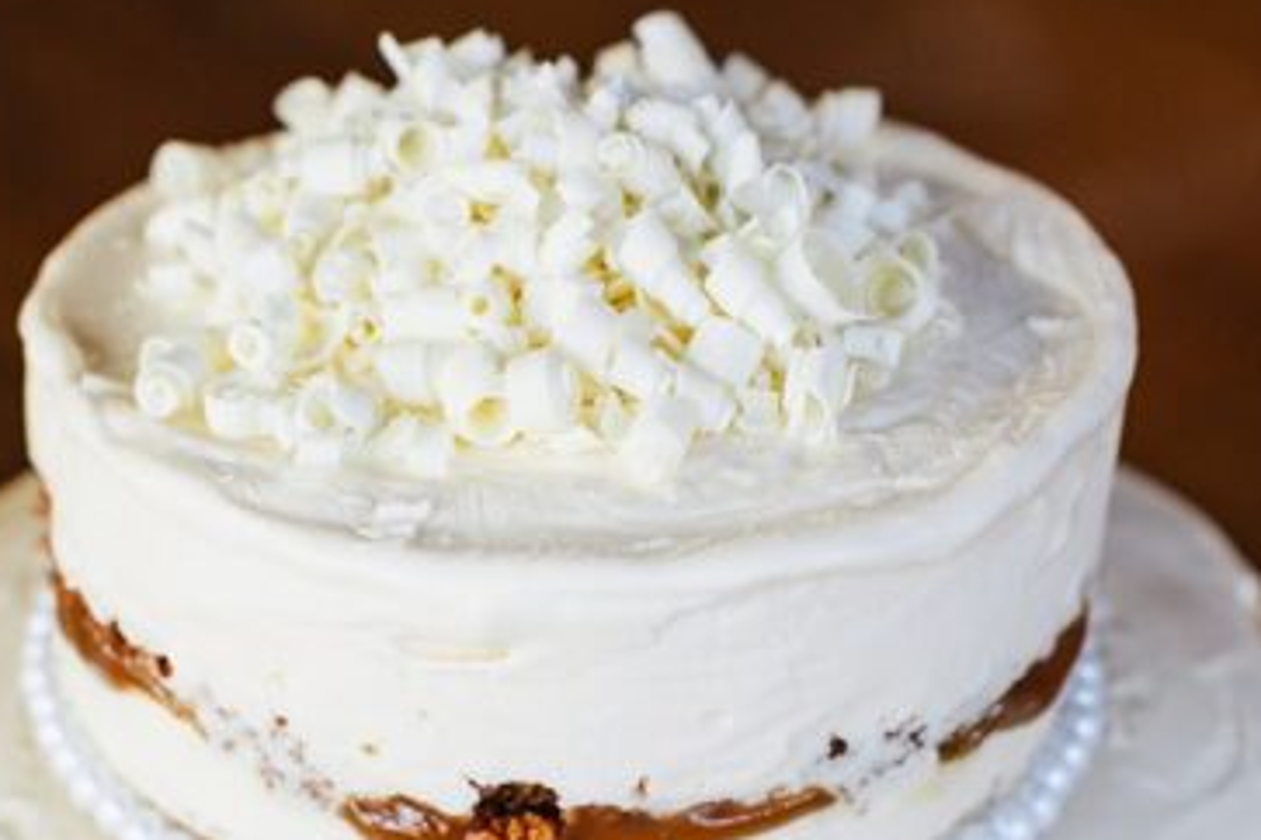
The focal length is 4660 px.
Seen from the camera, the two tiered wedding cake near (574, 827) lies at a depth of 65.3 cm.
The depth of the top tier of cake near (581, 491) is 64.5 cm.
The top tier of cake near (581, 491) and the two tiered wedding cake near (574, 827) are 4.7 cm apart.
